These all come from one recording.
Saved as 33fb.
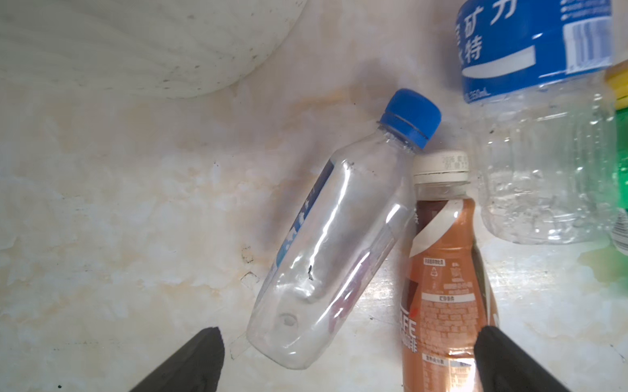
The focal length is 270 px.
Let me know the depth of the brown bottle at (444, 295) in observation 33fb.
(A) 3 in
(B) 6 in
(B)
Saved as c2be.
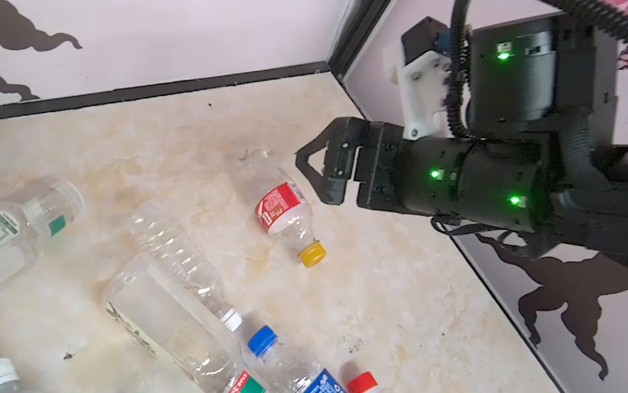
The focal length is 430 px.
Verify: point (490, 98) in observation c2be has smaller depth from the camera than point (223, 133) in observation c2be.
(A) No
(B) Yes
(B)
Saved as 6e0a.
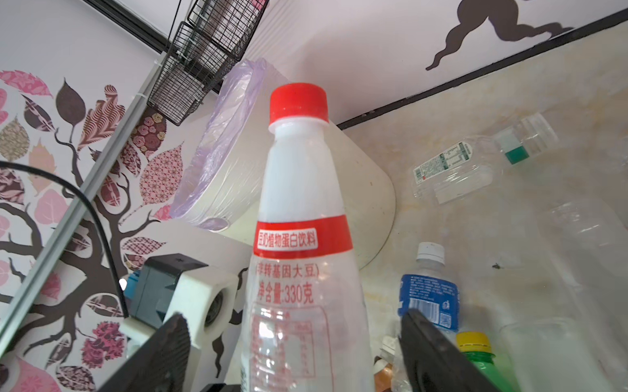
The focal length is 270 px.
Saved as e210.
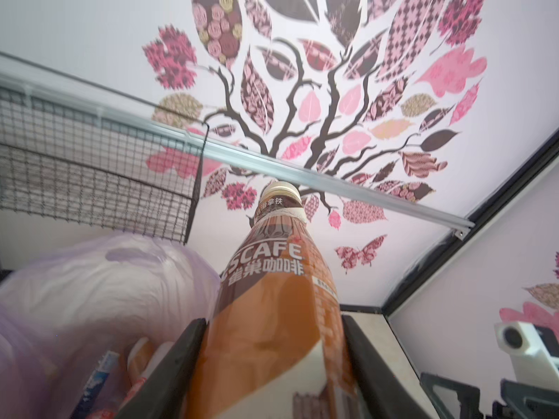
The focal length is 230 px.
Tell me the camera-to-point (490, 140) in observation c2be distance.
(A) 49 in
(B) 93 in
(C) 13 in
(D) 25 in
(C)
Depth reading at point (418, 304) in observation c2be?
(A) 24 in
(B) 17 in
(A)
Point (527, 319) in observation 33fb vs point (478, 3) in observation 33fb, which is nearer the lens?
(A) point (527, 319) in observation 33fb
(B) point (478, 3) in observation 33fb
(B)
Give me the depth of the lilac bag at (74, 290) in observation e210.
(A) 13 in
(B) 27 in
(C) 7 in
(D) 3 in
(A)
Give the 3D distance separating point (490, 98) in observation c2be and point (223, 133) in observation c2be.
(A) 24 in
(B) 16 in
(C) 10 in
(B)
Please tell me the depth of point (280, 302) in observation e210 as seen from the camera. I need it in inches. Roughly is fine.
3 in
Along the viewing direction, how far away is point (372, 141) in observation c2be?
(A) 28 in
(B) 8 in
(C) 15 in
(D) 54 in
(C)
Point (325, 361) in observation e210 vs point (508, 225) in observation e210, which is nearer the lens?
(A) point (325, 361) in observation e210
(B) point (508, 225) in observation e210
(A)
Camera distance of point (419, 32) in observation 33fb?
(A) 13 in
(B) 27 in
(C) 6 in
(C)
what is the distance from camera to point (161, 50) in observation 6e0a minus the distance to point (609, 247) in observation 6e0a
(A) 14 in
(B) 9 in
(A)
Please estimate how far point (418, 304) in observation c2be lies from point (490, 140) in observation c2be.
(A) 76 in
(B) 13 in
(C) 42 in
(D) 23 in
(B)
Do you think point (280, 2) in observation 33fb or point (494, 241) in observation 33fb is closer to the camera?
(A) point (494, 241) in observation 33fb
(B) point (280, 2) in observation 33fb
(B)
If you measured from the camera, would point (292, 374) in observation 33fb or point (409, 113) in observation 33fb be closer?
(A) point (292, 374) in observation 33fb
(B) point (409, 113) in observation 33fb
(B)
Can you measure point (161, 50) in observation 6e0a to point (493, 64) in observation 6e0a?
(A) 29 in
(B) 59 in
(A)
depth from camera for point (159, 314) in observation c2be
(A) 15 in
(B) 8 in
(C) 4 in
(A)
